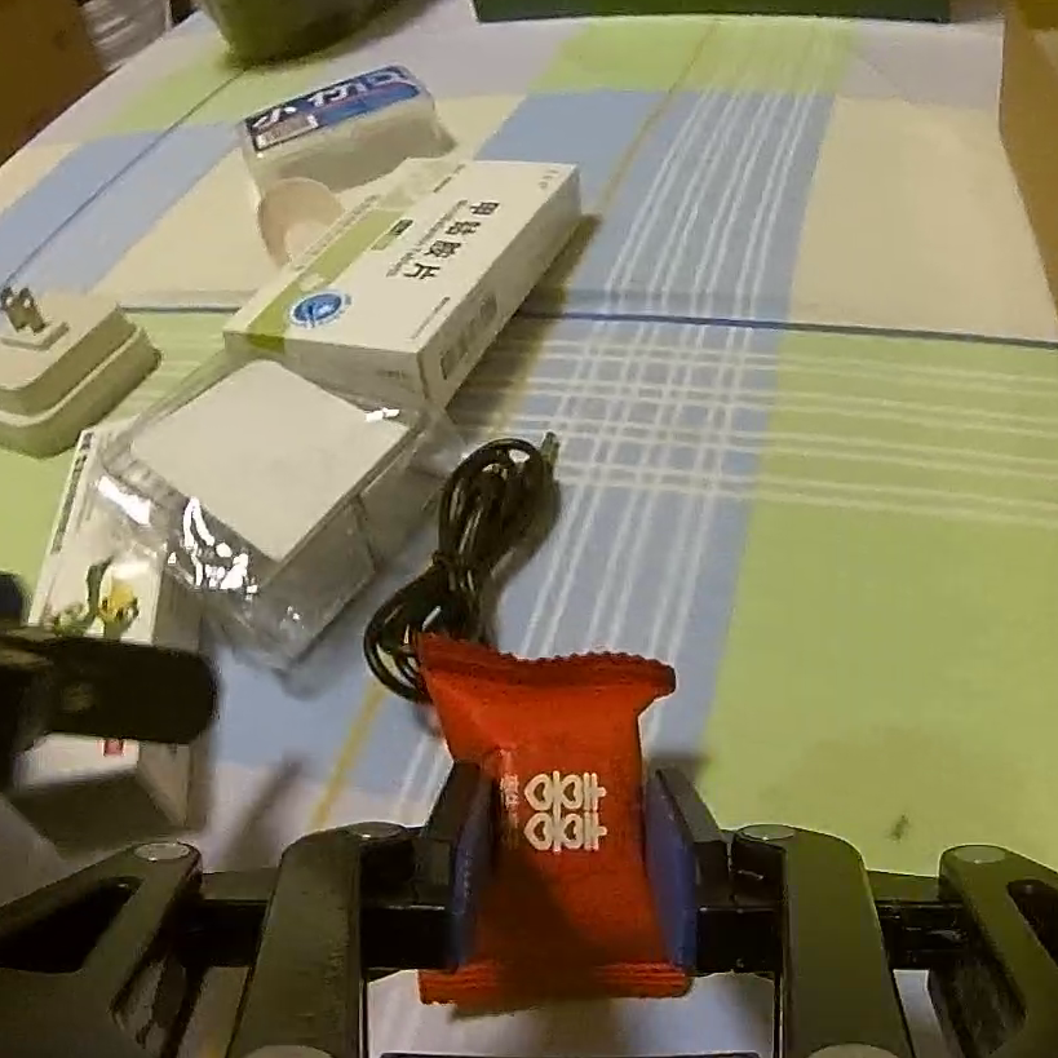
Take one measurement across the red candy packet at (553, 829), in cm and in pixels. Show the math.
Physical span ~ 5.3 cm
Endpoints: (552, 659), (554, 998)
Span in the image = sqrt((554 - 552)**2 + (998 - 659)**2) = 339 px
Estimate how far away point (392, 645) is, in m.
0.211
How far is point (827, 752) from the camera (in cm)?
19.6
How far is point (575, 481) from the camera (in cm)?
26.0
